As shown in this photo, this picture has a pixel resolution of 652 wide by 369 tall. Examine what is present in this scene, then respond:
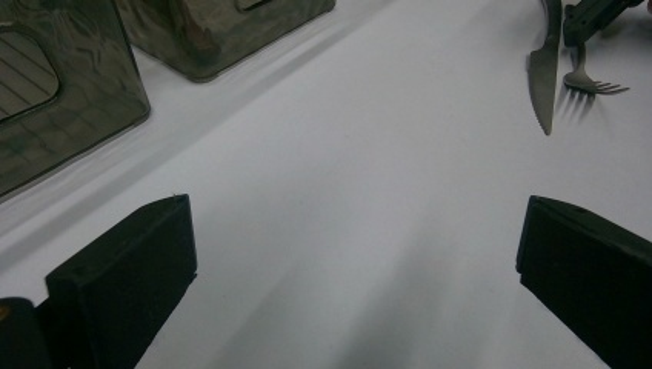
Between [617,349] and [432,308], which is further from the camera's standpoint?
[432,308]

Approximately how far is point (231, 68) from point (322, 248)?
134mm

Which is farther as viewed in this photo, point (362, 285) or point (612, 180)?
point (612, 180)

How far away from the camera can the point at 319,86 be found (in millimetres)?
218

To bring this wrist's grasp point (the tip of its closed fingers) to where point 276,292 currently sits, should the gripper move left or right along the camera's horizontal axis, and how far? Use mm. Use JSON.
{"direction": "left", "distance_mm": 30}

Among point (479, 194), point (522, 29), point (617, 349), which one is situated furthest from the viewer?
point (522, 29)

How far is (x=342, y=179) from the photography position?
0.17m

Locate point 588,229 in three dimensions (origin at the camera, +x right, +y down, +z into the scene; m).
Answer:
(0.053, 0.009, 0.067)

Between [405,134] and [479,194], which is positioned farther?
[405,134]

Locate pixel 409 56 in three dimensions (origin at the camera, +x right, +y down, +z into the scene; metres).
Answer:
(0.064, -0.098, 0.254)

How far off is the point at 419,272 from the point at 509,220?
6.1cm

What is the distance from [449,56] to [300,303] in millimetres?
223

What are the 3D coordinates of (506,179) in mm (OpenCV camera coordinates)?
(100, -3, 185)

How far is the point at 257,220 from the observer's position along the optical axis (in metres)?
0.15

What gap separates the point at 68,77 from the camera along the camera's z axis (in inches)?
5.33

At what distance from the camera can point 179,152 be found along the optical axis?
17.1 cm

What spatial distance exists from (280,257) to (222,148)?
0.230ft

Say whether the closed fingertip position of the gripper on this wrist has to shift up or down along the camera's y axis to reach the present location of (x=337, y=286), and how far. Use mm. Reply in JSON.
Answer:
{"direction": "down", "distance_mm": 35}

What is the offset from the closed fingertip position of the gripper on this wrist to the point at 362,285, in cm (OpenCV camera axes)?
(0.5, 3.4, 2.6)

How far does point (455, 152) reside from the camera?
0.19 metres

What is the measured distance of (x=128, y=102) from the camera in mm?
164

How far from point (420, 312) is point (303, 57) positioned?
183mm

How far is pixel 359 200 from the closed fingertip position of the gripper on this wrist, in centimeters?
5.2

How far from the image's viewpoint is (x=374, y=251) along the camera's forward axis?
149mm

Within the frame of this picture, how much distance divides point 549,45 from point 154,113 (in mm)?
310

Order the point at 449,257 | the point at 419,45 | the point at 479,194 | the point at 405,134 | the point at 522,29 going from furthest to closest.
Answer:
the point at 522,29, the point at 419,45, the point at 405,134, the point at 479,194, the point at 449,257

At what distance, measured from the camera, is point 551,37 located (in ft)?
0.94
